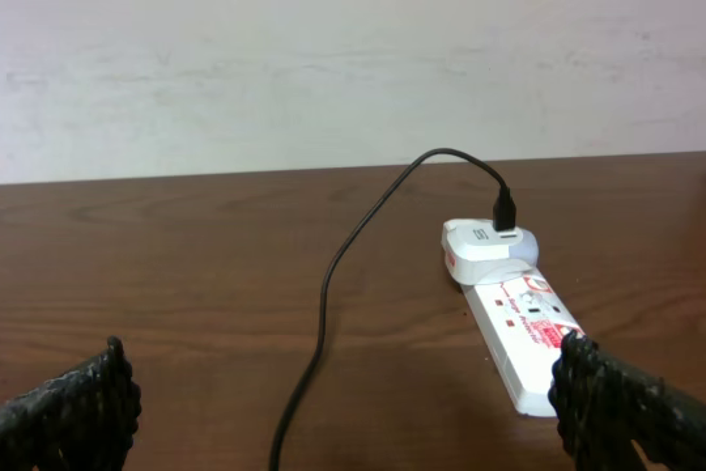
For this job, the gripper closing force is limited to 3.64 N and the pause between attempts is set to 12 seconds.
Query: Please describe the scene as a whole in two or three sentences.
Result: A white power strip with red printed markings lies on a brown wood-grain surface, with a white adapter attached at its far end. A black cable is plugged into the adapter and curves away towards the bottom of the view. A pale wall stands behind the surface, and two dark, textured gripper fingers are visible at the lower left and lower right.
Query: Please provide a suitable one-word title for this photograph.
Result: Electricity
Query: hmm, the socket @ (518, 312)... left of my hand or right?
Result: Pretty sure it's right.
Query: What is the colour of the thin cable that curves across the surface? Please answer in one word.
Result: Black
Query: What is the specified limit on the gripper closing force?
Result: The gripper closing force is limited to 3.64 N.
